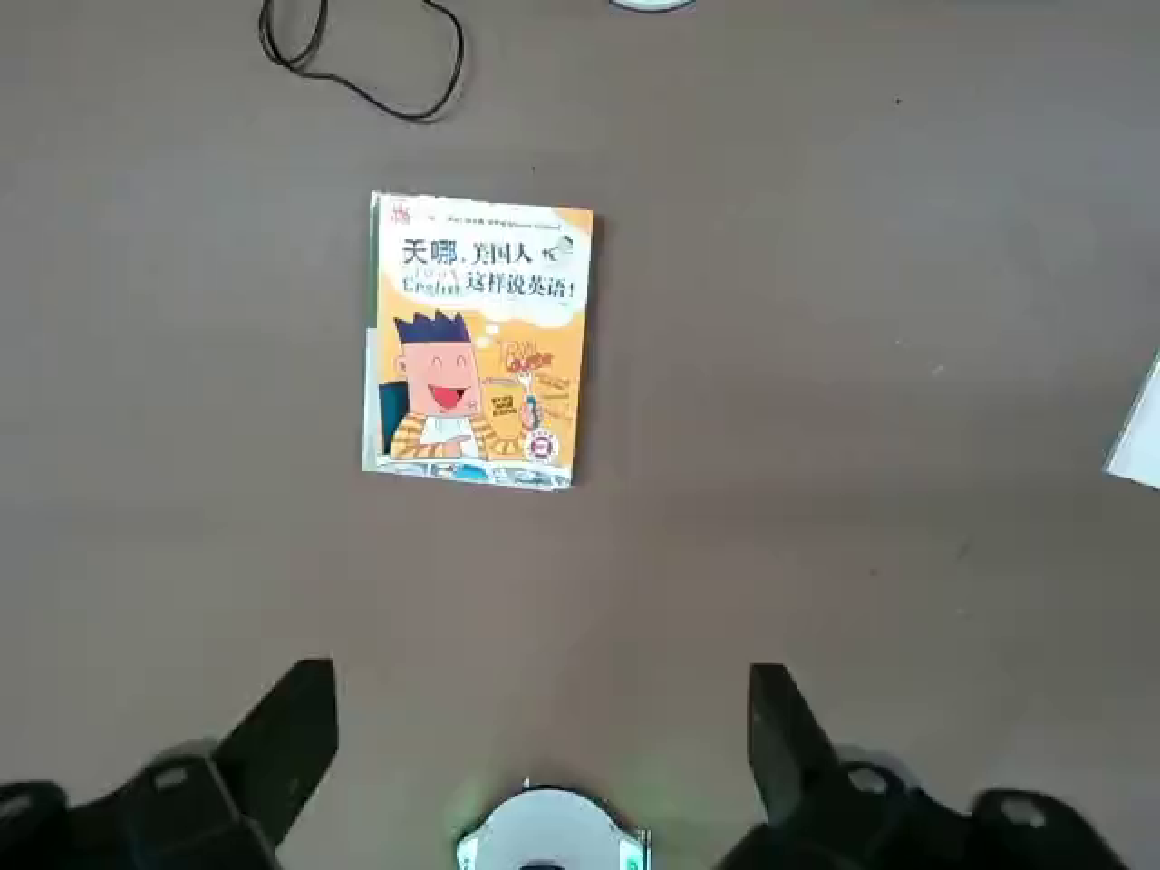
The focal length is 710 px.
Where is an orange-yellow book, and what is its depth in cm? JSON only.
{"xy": [477, 339], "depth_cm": 59.5}
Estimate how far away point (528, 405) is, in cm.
60.8
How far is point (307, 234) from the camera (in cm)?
60.7
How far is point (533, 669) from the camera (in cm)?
69.2
